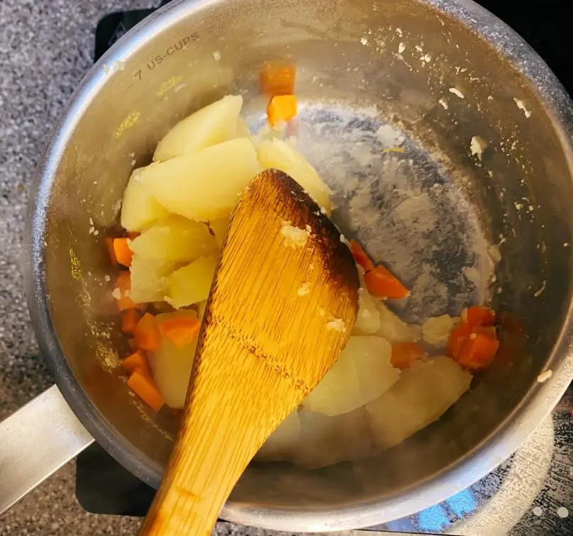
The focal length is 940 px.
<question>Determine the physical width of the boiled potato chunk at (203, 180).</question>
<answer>28 mm.</answer>
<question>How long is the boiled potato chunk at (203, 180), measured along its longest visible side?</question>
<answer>44 mm.</answer>
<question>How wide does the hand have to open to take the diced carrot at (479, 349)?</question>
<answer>14 mm.</answer>
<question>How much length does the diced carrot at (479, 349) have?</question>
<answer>20 mm.</answer>
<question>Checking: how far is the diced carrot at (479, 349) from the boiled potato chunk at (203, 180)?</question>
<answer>133 mm.</answer>
